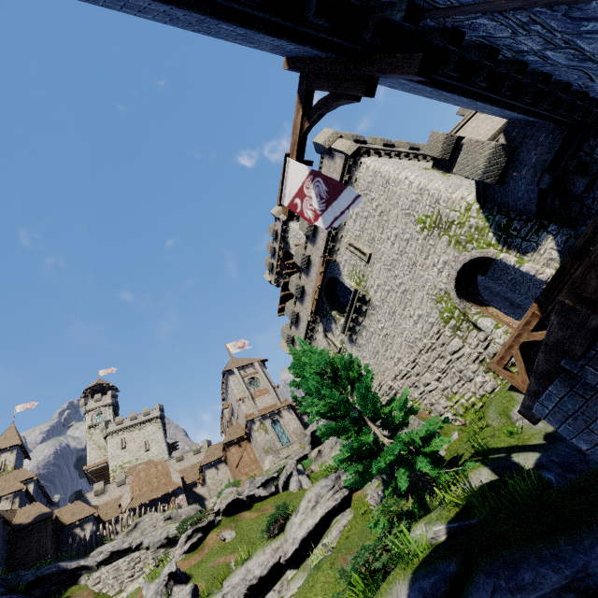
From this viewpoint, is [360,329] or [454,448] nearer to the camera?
[454,448]

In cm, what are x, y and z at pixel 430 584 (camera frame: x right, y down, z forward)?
(232, 504, 528)

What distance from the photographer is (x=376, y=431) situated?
1059 centimetres

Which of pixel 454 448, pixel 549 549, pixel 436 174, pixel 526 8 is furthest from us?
pixel 436 174

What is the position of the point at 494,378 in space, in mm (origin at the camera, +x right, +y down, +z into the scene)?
(9058, 3697, 13836)

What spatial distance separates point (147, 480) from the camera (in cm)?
3638

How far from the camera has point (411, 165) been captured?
19.0 m

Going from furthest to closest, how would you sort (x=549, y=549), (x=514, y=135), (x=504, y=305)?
(x=504, y=305), (x=514, y=135), (x=549, y=549)

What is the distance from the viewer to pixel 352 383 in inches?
470

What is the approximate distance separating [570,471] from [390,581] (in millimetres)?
5507

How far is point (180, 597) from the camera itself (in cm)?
1416

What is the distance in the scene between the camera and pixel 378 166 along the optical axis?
18375 mm

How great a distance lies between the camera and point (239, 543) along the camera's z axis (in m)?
19.3

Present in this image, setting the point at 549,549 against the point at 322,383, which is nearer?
the point at 549,549

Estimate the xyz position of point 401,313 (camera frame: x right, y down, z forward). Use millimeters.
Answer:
(6373, 902, 18625)

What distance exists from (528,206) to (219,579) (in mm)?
22092

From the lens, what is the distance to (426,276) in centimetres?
1666

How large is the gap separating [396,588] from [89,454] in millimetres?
72596

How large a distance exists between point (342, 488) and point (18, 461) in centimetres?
5200

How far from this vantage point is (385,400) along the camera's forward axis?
20.4 meters

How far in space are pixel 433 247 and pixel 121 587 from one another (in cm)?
3252

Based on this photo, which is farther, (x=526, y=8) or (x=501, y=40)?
(x=501, y=40)

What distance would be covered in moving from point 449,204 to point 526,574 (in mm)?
14401
